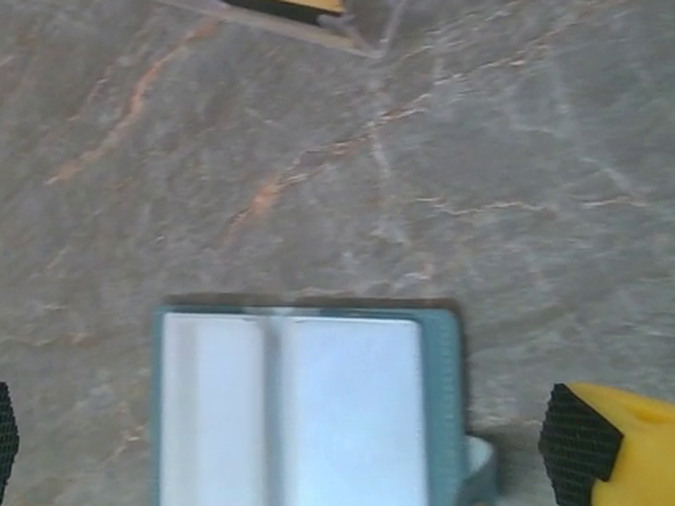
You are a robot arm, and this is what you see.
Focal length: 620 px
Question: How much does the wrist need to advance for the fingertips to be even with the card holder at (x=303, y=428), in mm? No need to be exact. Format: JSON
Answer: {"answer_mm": 107}

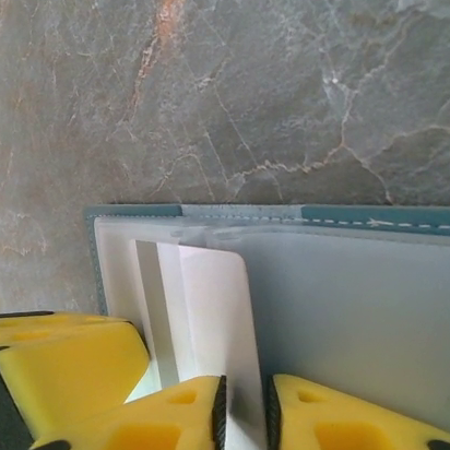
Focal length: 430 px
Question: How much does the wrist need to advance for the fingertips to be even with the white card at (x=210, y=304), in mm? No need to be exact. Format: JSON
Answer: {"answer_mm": 12}

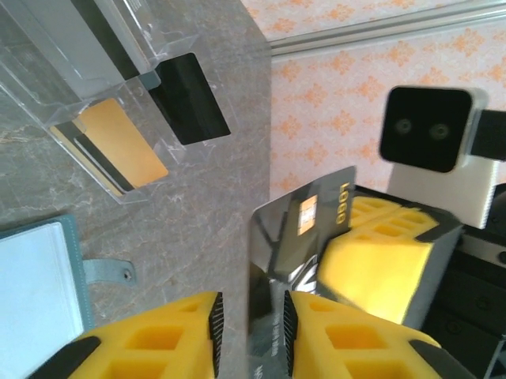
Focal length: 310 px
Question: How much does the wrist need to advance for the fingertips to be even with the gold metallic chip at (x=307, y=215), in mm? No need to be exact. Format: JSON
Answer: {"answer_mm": 12}

